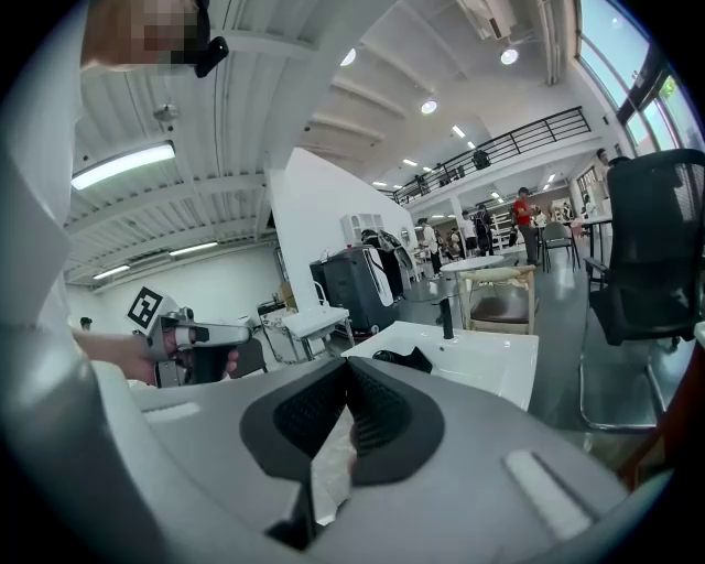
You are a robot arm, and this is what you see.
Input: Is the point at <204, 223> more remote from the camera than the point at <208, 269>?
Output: No.
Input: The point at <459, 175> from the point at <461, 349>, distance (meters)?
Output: 6.62 meters.
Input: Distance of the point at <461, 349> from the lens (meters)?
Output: 0.55 meters.
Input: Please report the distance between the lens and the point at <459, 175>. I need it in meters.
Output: 4.68 meters.
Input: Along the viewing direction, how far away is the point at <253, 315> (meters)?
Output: 4.38 meters.
